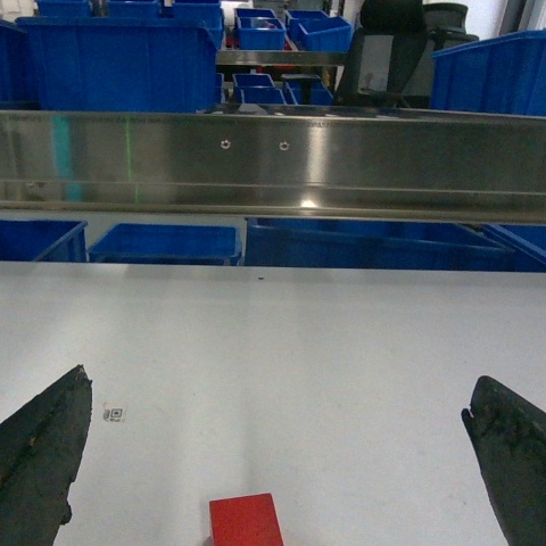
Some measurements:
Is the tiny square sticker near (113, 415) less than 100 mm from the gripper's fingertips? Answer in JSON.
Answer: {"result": false}
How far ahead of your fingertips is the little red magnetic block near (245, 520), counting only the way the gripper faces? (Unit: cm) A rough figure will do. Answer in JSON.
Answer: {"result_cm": 7}
